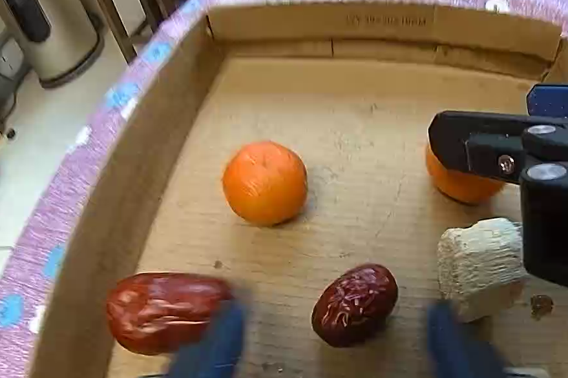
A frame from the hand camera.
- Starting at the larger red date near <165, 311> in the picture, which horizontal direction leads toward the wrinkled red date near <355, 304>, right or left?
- right
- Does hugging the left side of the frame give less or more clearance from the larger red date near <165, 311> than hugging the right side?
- less
